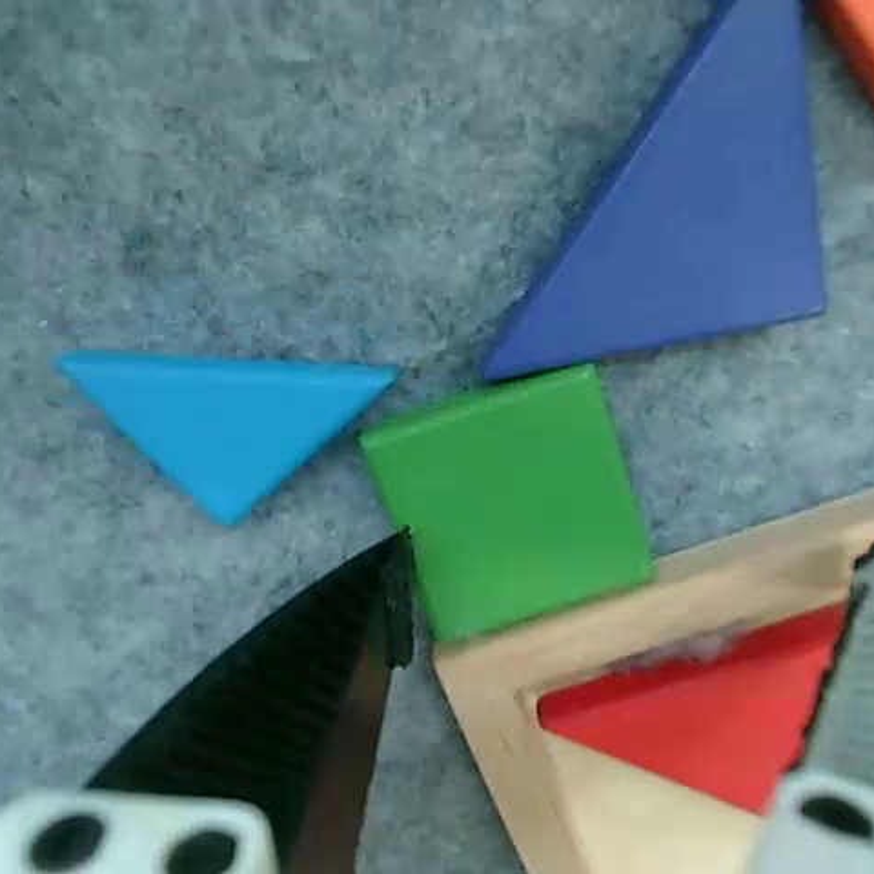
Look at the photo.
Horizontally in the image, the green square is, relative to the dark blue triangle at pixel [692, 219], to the left.
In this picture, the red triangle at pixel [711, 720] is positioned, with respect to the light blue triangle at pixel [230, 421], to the right.
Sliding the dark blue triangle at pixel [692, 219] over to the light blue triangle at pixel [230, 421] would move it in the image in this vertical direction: down.
